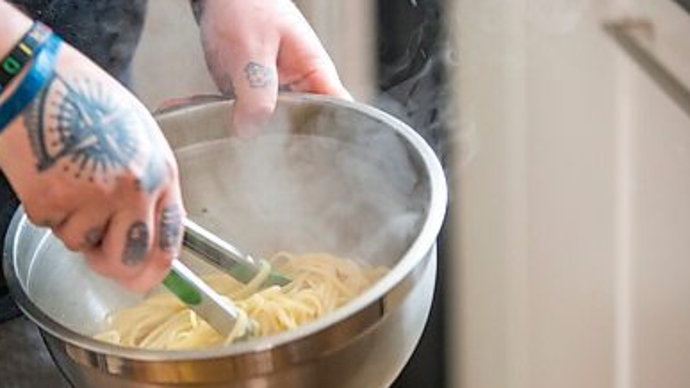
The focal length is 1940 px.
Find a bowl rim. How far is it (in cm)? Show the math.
Location: (273, 339)
Edge pixels: (38, 324), (444, 193)
Apparent size = √((444 - 38)² + (324 - 193)²) = 427 px
Real size ≈ 25.7 cm
Depth = focal length · real size / apparent size = 1940 · 25.7 / 427 = 116.8 cm
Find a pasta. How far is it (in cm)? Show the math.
Location: (254, 299)
Edge pixels: (97, 335), (382, 271)
Apparent size = √((382 - 97)² + (335 - 271)²) = 292 px
Real size ≈ 19.5 cm
Depth = focal length · real size / apparent size = 1940 · 19.5 / 292 = 129.6 cm
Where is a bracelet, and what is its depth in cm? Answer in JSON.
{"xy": [24, 89], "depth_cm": 109.9}
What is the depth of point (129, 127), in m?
1.101
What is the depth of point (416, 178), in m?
1.246
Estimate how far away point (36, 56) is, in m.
1.105
